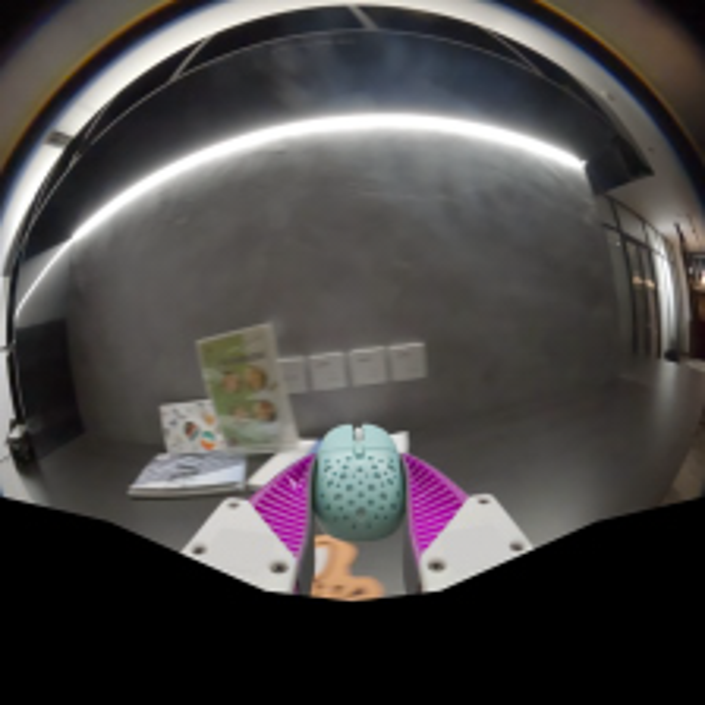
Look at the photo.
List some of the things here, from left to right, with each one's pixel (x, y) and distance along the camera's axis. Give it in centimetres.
- white book: [171, 473], 50.7 cm
- white patterned card: [184, 426], 67.1 cm
- green paper brochure: [240, 372], 62.5 cm
- white wall socket: [294, 372], 69.7 cm
- white wall socket: [328, 369], 69.7 cm
- white wall socket: [366, 366], 69.6 cm
- white book: [401, 442], 57.3 cm
- white wall socket: [407, 360], 69.4 cm

